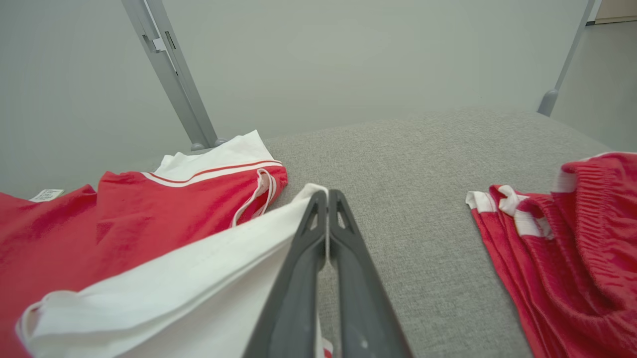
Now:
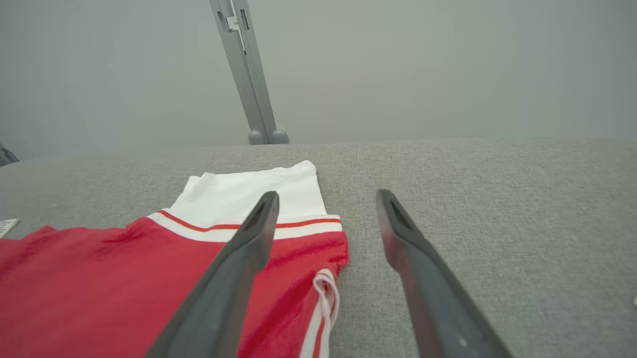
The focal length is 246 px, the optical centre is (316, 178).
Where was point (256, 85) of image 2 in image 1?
[191, 101]
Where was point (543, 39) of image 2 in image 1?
[428, 37]
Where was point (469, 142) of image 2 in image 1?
[369, 123]
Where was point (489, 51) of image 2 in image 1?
[389, 51]
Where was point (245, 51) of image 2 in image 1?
[176, 72]
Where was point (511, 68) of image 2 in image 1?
[409, 63]
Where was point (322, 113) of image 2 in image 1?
[259, 119]
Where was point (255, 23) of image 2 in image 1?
[180, 42]
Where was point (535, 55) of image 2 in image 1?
[425, 51]
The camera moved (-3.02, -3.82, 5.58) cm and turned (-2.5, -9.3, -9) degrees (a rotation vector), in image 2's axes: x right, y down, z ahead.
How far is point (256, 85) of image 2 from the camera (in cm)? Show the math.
Same point in image 1: (191, 101)
Lens distortion: small
With the camera's turn undone = (191, 101) rotated by (2.5, 9.3, 9) degrees = (250, 79)
Shift in x = 250 - 256 = -6 px, too small to triangulate
Depth by eye ≈ 57.5 cm
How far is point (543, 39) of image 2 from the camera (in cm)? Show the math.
Same point in image 1: (428, 37)
Lens distortion: too large to triangulate
Depth by eye ≈ 43.6 cm
